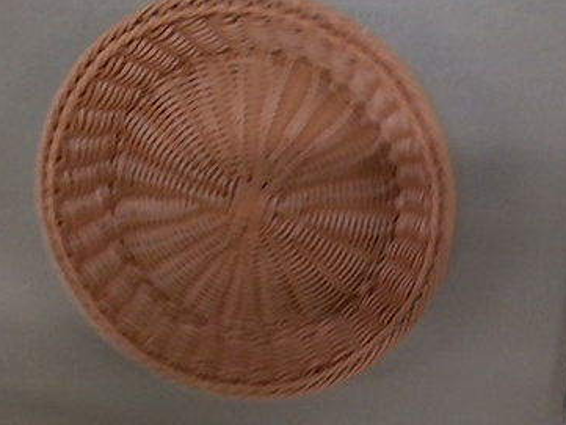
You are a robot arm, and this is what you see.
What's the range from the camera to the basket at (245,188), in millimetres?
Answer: Approx. 469 millimetres.
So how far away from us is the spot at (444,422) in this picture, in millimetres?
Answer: Approx. 513 millimetres.
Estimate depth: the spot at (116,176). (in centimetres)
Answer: Approx. 48.0 centimetres.
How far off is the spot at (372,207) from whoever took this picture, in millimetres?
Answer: Approx. 460 millimetres.
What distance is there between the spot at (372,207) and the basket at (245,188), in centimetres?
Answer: Approx. 9.7 centimetres.
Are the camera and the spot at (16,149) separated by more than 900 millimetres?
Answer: No.
